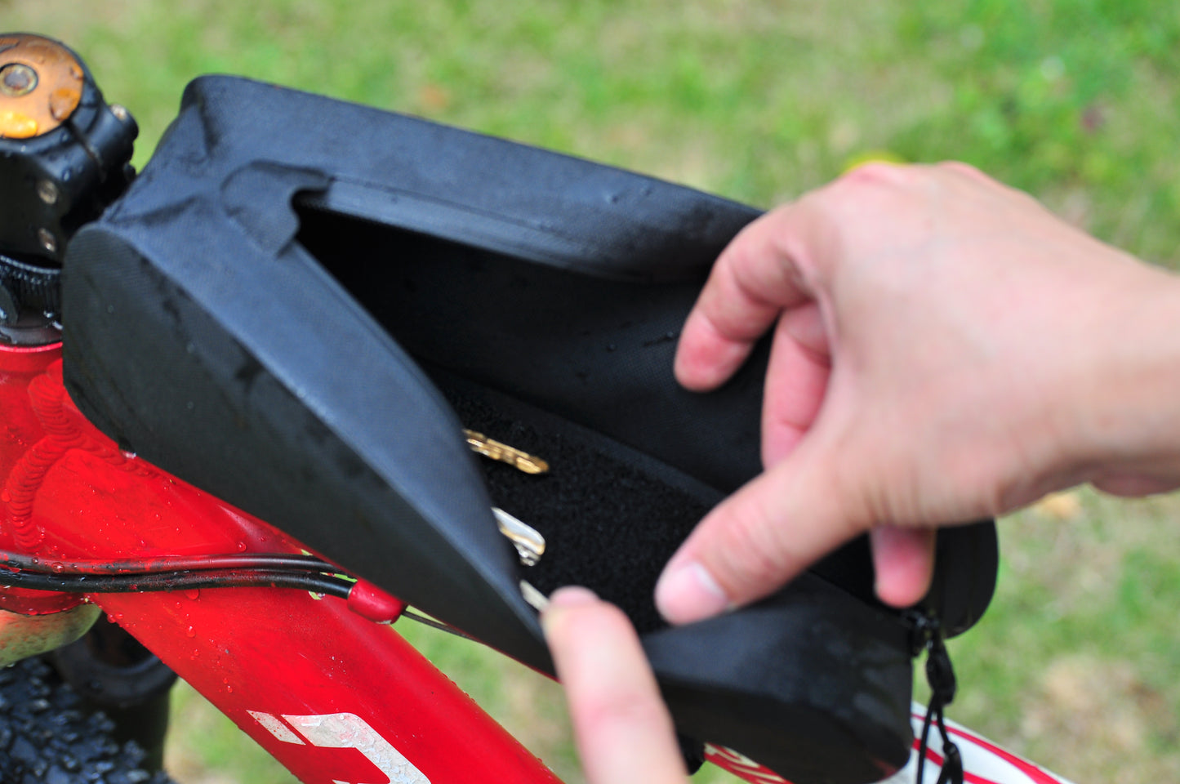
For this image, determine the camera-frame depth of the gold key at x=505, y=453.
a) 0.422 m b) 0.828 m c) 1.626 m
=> a)
